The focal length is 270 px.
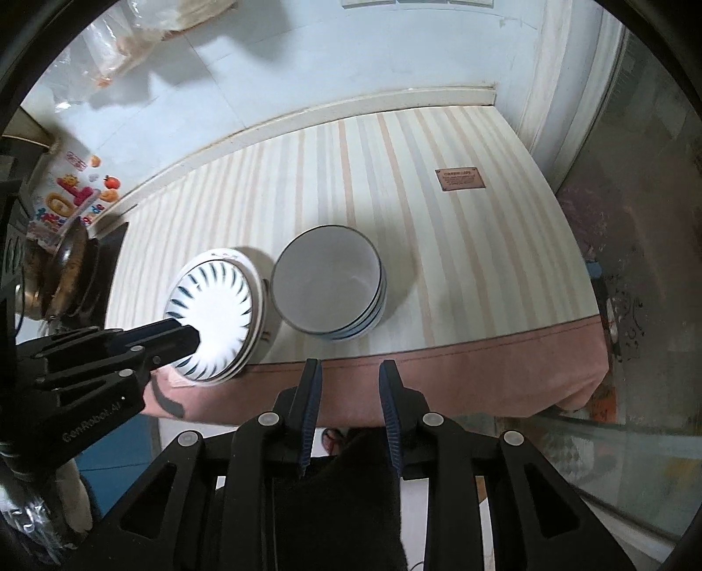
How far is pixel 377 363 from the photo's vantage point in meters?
0.32

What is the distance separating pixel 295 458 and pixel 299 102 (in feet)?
1.90

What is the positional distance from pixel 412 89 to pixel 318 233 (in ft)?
1.33

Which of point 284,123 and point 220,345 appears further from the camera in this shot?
point 284,123

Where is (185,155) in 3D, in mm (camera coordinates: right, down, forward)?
(-398, -346, 497)

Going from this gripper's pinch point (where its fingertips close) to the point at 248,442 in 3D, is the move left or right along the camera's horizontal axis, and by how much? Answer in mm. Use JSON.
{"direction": "left", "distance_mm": 29}

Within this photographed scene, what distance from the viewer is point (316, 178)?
0.43 metres

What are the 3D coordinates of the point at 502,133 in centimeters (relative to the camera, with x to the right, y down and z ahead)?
(28.7, -31.0, 38.0)

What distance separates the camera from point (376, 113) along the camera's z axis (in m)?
0.46

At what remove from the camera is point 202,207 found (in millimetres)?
476

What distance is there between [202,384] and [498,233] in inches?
18.22

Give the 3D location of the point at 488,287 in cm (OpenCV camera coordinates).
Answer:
(17.6, -1.4, 31.2)

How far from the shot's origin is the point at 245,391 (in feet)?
1.11

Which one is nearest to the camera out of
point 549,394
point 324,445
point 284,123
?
point 549,394

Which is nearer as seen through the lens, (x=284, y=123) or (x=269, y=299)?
(x=269, y=299)

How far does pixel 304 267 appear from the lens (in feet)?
0.96

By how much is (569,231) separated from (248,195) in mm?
552

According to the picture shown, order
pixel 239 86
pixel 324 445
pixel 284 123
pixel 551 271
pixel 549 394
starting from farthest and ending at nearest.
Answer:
1. pixel 324 445
2. pixel 284 123
3. pixel 239 86
4. pixel 551 271
5. pixel 549 394

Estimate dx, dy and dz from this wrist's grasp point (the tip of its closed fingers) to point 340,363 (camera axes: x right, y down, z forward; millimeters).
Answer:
(-13, 43, 196)

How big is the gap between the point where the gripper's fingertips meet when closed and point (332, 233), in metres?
0.18

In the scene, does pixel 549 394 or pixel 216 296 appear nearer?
pixel 549 394

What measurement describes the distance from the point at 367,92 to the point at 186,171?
0.47m

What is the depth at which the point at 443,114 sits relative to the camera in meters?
0.42

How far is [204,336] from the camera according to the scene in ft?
1.21

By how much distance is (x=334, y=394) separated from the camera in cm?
31.5

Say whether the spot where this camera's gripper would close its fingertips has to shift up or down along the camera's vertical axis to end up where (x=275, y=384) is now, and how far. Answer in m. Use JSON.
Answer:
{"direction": "down", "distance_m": 0.076}

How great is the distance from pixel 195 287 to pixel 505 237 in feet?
1.55
